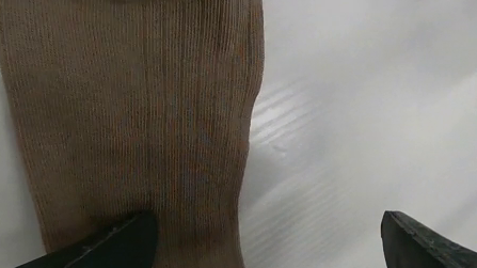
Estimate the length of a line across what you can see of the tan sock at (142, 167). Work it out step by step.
Real span ~ 7.2 cm
Edges: (29, 182), (247, 154)
Apparent span = sqrt((247 - 29)**2 + (182 - 154)**2) = 220 px
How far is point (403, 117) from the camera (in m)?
0.20
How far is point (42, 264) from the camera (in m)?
0.09
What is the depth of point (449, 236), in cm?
24.9
